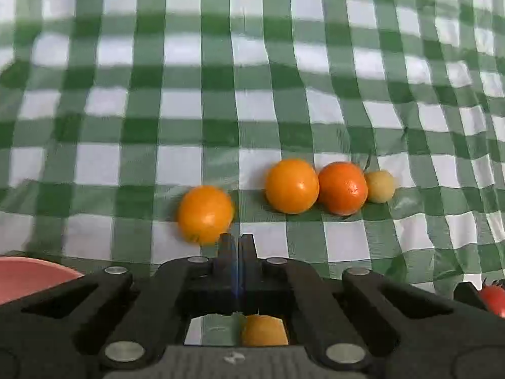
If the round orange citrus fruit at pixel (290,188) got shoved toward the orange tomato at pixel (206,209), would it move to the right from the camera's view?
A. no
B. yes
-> A.
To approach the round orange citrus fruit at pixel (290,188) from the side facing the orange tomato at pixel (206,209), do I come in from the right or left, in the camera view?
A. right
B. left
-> B.
